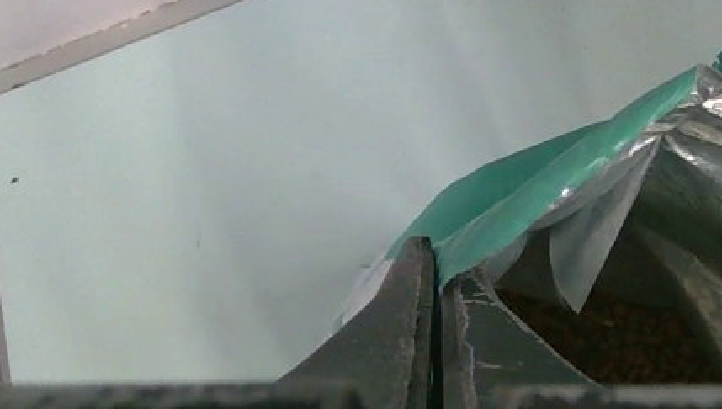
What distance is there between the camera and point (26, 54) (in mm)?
621

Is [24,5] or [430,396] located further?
[24,5]

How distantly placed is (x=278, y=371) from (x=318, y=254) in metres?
0.083

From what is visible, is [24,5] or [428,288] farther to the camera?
[24,5]

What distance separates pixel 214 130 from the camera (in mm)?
555

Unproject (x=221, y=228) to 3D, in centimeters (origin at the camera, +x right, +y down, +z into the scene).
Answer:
(-9.8, 1.6, 53.9)

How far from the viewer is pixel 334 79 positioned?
1.753ft

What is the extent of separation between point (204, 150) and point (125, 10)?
0.459 feet

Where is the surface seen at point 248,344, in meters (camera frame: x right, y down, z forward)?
(-0.076, 0.096, 0.517)

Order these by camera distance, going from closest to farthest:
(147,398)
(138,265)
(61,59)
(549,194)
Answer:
(147,398)
(549,194)
(138,265)
(61,59)

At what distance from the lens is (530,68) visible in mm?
491

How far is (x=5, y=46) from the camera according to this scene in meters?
0.607

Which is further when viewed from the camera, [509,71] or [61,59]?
[61,59]

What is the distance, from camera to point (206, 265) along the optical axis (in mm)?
537

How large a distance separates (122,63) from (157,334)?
21.4 centimetres

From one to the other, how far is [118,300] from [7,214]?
12.2 cm

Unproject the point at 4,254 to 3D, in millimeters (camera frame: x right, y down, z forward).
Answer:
(-269, 38, 589)

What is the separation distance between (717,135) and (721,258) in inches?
1.83

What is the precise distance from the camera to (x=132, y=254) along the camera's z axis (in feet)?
1.826

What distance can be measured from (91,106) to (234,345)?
22.5 cm

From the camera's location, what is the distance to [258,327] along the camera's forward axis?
1.697 ft

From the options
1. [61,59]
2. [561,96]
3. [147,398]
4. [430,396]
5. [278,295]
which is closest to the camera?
[147,398]

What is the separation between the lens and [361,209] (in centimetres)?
51.0
